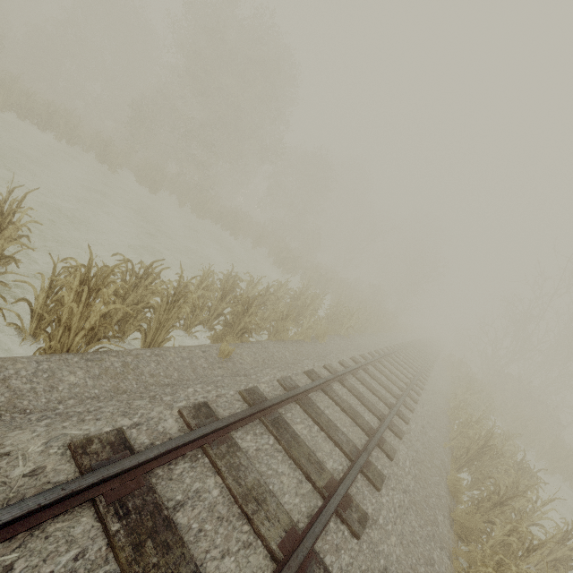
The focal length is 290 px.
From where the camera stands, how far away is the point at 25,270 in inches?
240

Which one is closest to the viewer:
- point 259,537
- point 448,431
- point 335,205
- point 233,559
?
point 233,559

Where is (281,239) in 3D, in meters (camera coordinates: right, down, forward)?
(-0.44, -4.18, 25.45)

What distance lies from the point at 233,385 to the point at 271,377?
3.74 ft

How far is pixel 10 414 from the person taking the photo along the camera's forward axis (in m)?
2.71

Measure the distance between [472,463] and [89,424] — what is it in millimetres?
10018

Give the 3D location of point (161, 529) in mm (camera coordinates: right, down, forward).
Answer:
(-1063, 2070, 2439)

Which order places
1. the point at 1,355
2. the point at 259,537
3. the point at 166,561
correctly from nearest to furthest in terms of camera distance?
the point at 166,561
the point at 259,537
the point at 1,355

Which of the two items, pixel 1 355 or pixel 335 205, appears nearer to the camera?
pixel 1 355

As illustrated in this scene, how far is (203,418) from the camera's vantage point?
3.76 metres

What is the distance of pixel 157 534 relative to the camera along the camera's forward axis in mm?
2395

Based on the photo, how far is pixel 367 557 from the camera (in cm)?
346

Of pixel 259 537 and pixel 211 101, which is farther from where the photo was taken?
pixel 211 101

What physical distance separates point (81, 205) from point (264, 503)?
1212 cm

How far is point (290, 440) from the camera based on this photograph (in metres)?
4.39

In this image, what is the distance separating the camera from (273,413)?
15.4 feet

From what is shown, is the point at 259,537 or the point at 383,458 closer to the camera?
the point at 259,537

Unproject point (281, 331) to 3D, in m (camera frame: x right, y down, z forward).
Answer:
(-0.15, 1.39, 8.78)

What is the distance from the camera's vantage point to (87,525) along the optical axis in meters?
2.23

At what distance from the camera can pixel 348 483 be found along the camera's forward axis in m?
4.04

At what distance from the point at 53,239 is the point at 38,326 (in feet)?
15.9

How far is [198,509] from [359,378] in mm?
6615
